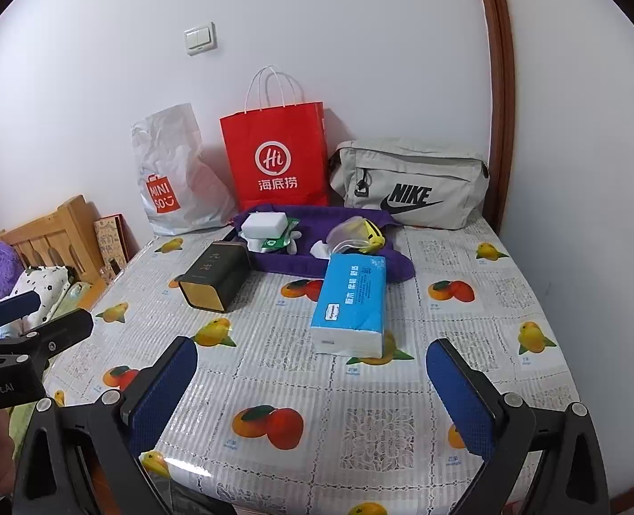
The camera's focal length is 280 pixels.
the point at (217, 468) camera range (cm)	22.3
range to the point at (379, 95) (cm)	61.3
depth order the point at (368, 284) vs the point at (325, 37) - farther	point at (325, 37)
